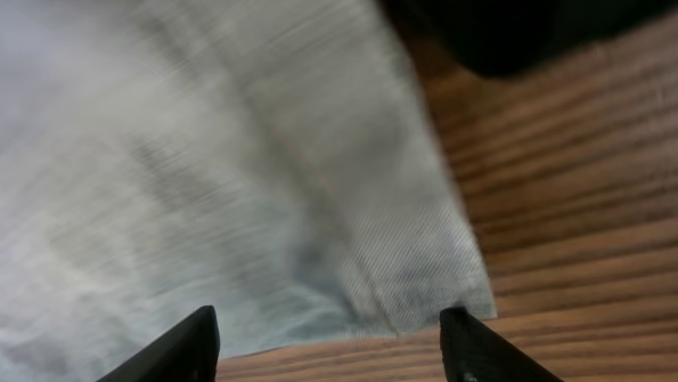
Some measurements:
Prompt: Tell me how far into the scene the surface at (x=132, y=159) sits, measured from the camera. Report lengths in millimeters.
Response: The depth is 111 mm.

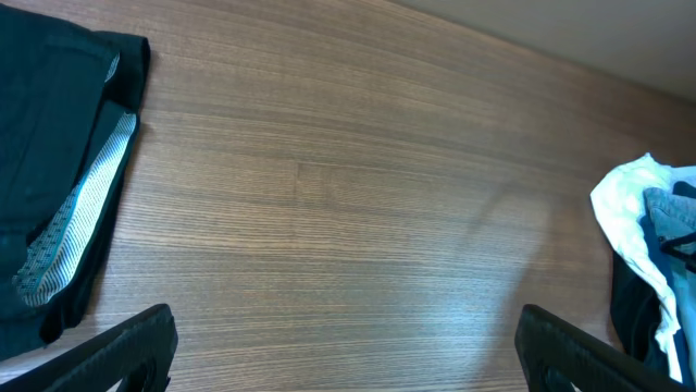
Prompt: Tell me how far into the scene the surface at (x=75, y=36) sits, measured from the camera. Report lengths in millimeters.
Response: The depth is 296 mm.

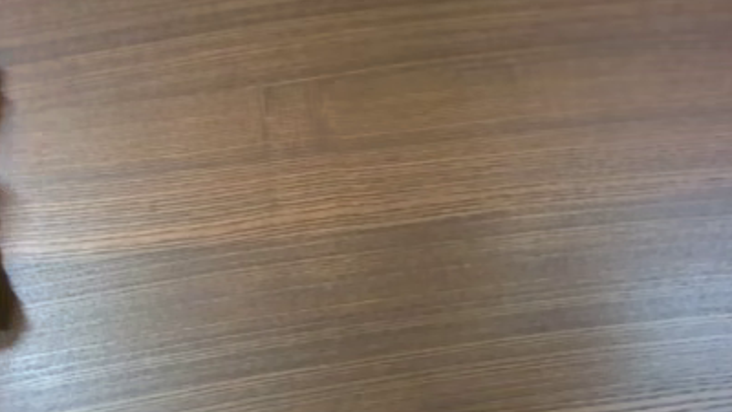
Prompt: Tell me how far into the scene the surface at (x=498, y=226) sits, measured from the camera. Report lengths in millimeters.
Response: The depth is 388 mm.

